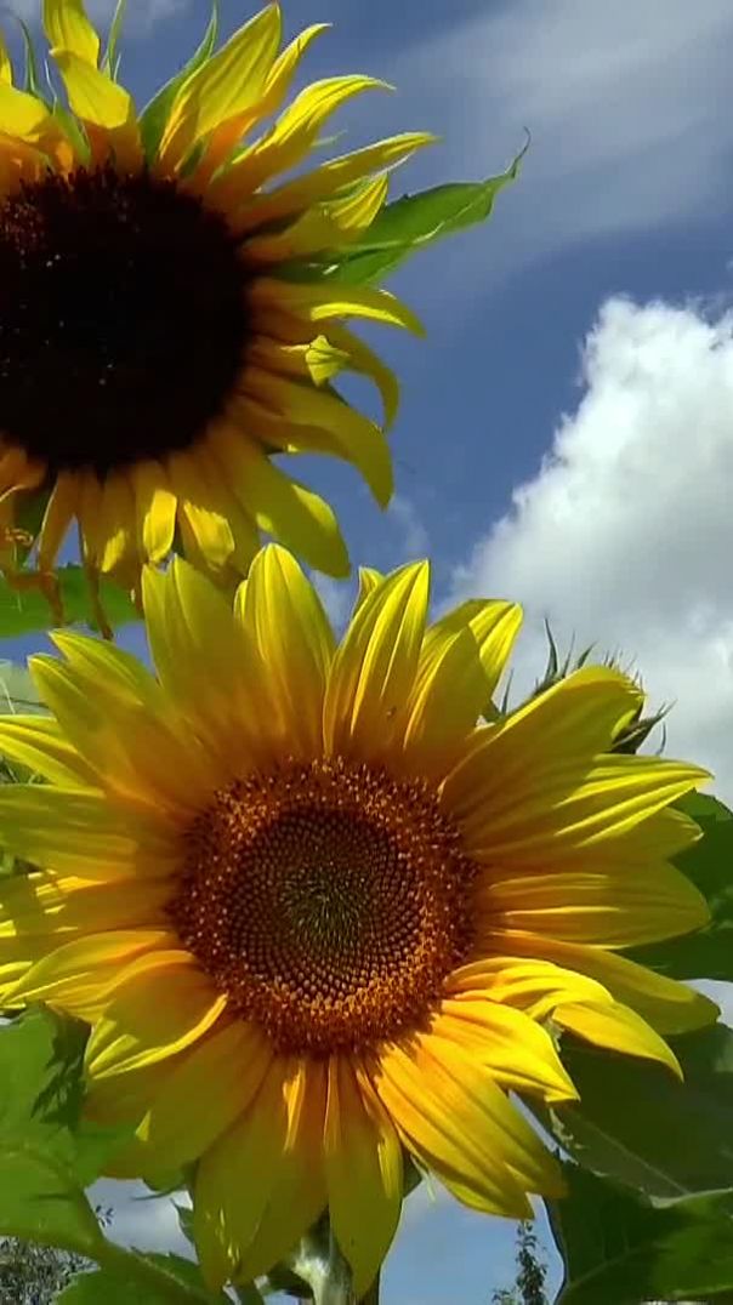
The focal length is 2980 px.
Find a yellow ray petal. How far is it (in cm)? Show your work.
Location: (618, 980)
Opposite edges: (484, 936), (715, 1019)
Size in the image = √((715 − 484)² + (1019 − 936)²) = 245 px
True size ≈ 7.0 cm
Distance = focal length × true size ÷ size in the image = 2980 × 7.0 ÷ 245 = 85.1 cm
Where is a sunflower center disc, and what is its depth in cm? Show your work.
Location: (327, 902)
Opposite edges: (197, 821), (442, 978)
Size in the image = √((442 − 197)² + (978 − 821)²) = 291 px
True size ≈ 9.0 cm
Distance = focal length × true size ÷ size in the image = 2980 × 9.0 ÷ 291 = 92.2 cm
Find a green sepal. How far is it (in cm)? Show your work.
Location: (409, 228)
Opposite edges: (289, 278), (527, 148)
Size in the image = √((527 − 289)² + (278 − 148)²) = 271 px
True size ≈ 9.1 cm
Distance = focal length × true size ÷ size in the image = 2980 × 9.1 ÷ 271 = 100.1 cm
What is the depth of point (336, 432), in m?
0.994
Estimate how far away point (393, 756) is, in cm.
91.4
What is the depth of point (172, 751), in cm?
88.8
